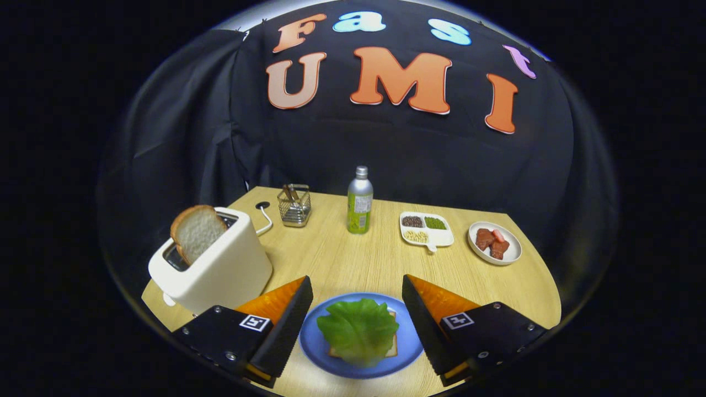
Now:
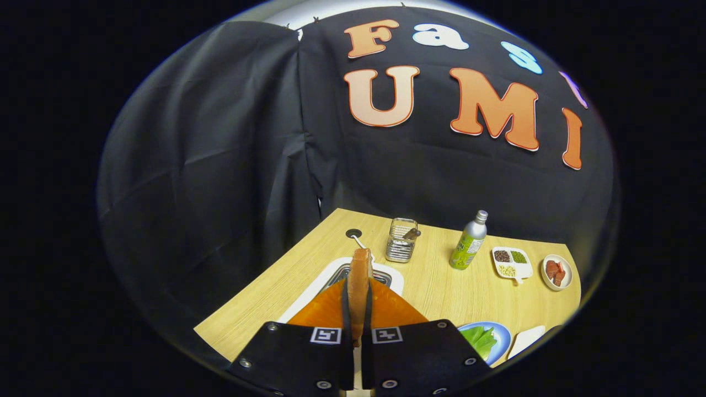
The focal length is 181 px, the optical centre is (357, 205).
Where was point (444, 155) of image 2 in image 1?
[347, 127]
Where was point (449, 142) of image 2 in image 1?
[352, 114]
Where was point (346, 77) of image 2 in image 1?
[268, 69]
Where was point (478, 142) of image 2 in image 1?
[380, 111]
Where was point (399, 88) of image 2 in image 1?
[307, 72]
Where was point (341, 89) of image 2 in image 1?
[265, 79]
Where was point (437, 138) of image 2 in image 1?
[341, 112]
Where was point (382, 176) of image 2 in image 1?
[296, 154]
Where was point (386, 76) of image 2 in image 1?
[298, 64]
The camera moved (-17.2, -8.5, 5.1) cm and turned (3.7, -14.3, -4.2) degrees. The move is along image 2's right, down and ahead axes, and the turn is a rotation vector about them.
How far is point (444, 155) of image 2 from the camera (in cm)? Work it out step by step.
In image 1: (347, 127)
Lens distortion: too large to triangulate
Estimated depth ≈ 58.5 cm
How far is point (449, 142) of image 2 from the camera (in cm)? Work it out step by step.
In image 1: (352, 114)
Lens distortion: too large to triangulate
Estimated depth ≈ 55.0 cm
